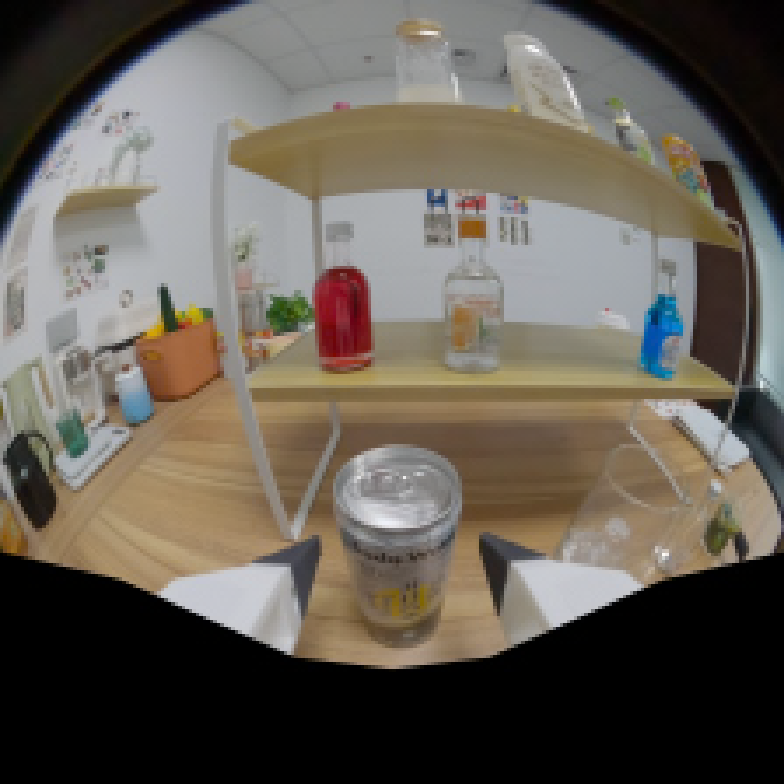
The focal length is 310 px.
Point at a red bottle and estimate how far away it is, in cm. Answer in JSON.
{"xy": [341, 295], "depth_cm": 18.0}
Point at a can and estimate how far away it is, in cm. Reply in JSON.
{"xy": [397, 509], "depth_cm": 11.0}
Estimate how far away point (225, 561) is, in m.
0.222
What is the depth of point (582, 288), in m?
1.753
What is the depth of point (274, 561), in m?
0.098
